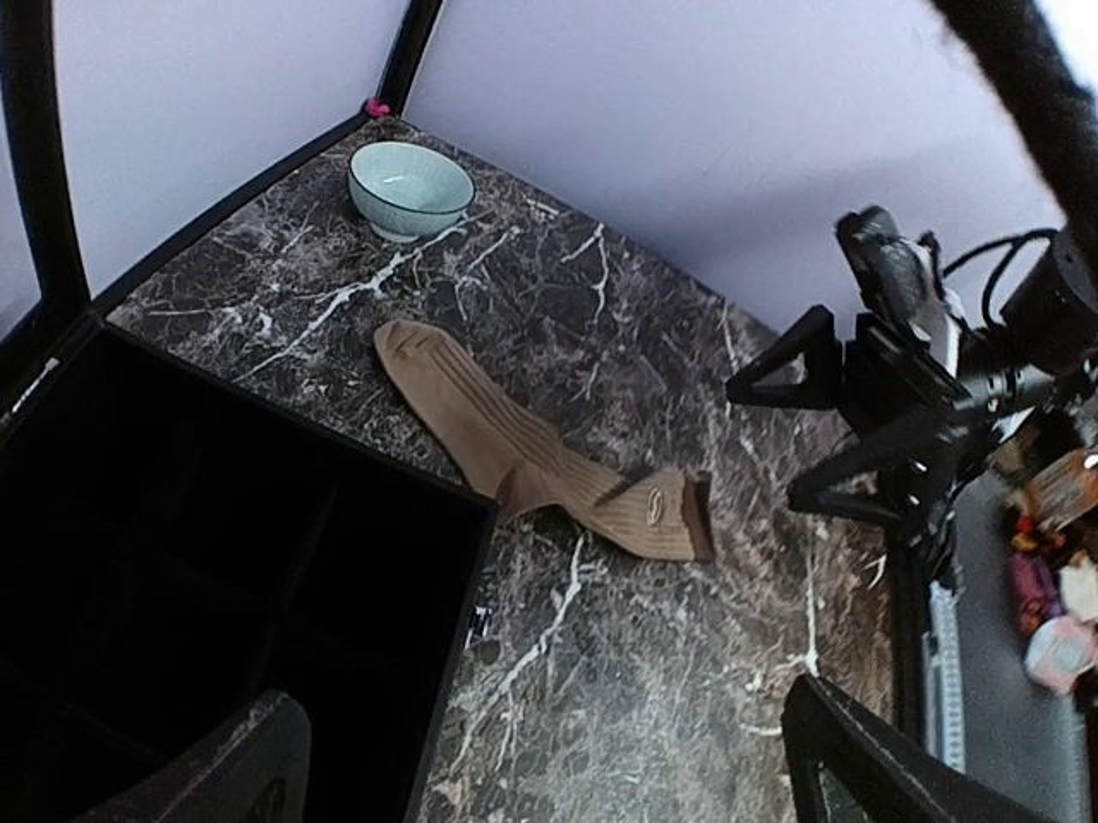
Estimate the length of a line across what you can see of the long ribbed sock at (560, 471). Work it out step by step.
Physical span ≈ 27.5 cm
Edge pixels: (387, 374), (713, 557)
Span in the image = √((713 - 387)² + (557 - 374)²) = 374 px
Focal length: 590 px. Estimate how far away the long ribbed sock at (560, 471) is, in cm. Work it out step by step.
Depth = focal length × physical span / span in the image = 590 × 27.5 / 374 = 43.4 cm
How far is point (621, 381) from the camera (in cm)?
51.0
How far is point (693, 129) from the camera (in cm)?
62.5
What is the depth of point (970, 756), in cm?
40.3
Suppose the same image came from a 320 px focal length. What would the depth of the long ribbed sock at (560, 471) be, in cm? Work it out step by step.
Depth = focal length × physical span / span in the image = 320 × 27.5 / 374 = 23.5 cm
